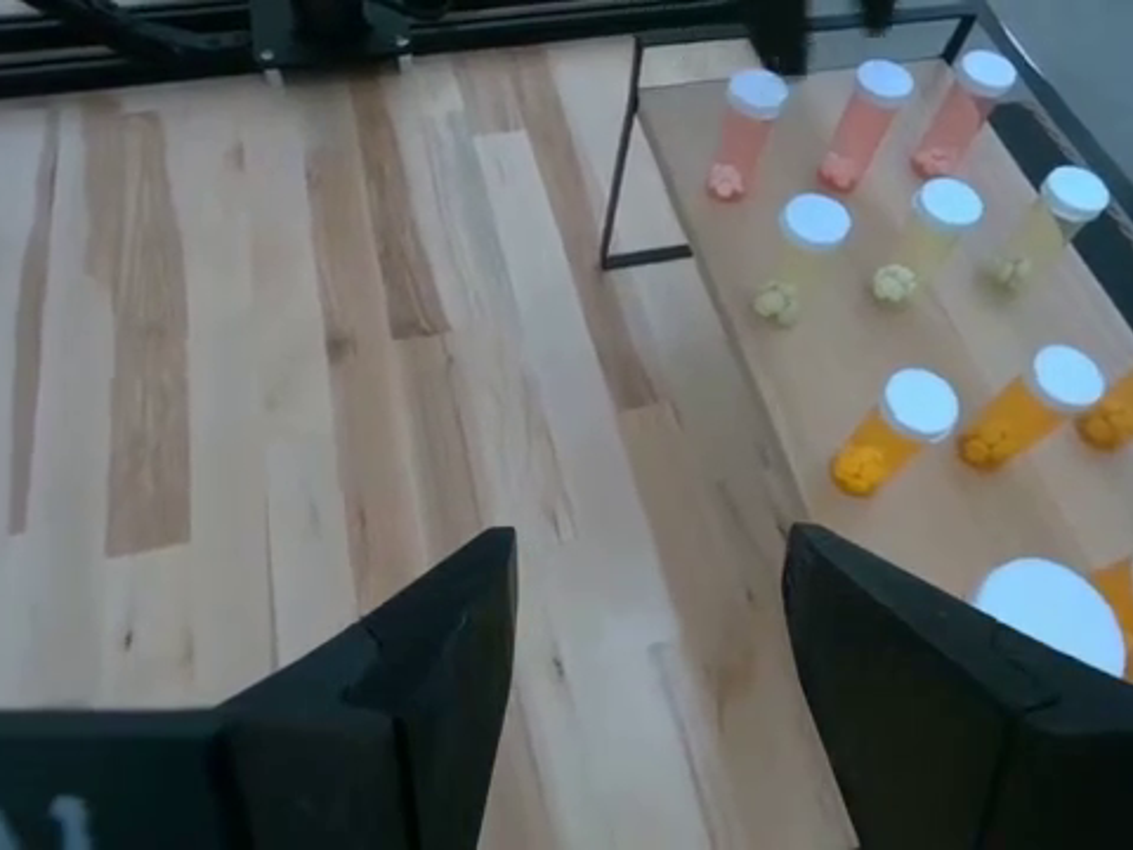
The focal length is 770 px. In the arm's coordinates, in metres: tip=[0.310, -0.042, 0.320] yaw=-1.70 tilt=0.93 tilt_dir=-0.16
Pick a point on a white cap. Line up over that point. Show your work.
White cap: pixel (1035, 593)
Going straight down, the gripper lands at: (570, 809)
Offset right in the picture ≈ 0.131 m
Offset up in the picture ≈ 0.037 m
Picture right, in the arm's axes = (cos(yaw), sin(yaw)) = (cos(-1.70), sin(-1.70)) = (-0.129, -0.992)
Picture up, in the arm's axes = (-sin(yaw), cos(yaw)) = (0.992, -0.129)
Move = offset right · picture right + offset up · picture up = 0.131 · (-0.129, -0.992) + 0.037 · (0.992, -0.129) = (0.020, -0.135) m
Goal = tip + move = (0.310, -0.042) + (0.020, -0.135) = (0.330, -0.177) m
Length of the move = √(0.020² + (-0.135)²) = 0.136 m
Lined up before moving (within 0.02 m)? 0.136 ≥ 0.02, so no
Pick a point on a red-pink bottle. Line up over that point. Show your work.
Red-pink bottle: pixel (756, 90)
Going straight down, the gripper lands at: (570, 809)
Offset right in the picture ≈ 0.072 m
Offset up in the picture ≈ 0.269 m
Picture right, in the arm's axes = (cos(yaw), sin(yaw)) = (cos(-1.70), sin(-1.70)) = (-0.129, -0.992)
Picture up, in the arm's axes = (-sin(yaw), cos(yaw)) = (0.992, -0.129)
Move = offset right · picture right + offset up · picture up = 0.072 · (-0.129, -0.992) + 0.269 · (0.992, -0.129) = (0.258, -0.106) m
Goal = tip + move = (0.310, -0.042) + (0.258, -0.106) = (0.568, -0.148) m
Length of the move = √(0.258² + (-0.106)²) = 0.279 m
Lined up before moving (within 0.02 m)? 0.279 ≥ 0.02, so no
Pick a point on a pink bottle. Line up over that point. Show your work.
Pink bottle: pixel (983, 69)
Going straight down, the gripper lands at: (570, 809)
Offset right in the picture ≈ 0.186 m
Offset up in the picture ≈ 0.296 m
Picture right, in the arm's axes = (cos(yaw), sin(yaw)) = (cos(-1.70), sin(-1.70)) = (-0.129, -0.992)
Picture up, in the arm's axes = (-sin(yaw), cos(yaw)) = (0.992, -0.129)
Move = offset right · picture right + offset up · picture up = 0.186 · (-0.129, -0.992) + 0.296 · (0.992, -0.129) = (0.270, -0.223) m
Goal = tip + move = (0.310, -0.042) + (0.270, -0.223) = (0.580, -0.265) m
Length of the move = √(0.270² + (-0.223)²) = 0.350 m
Lined up before moving (within 0.02 m)? 0.350 ≥ 0.02, so no
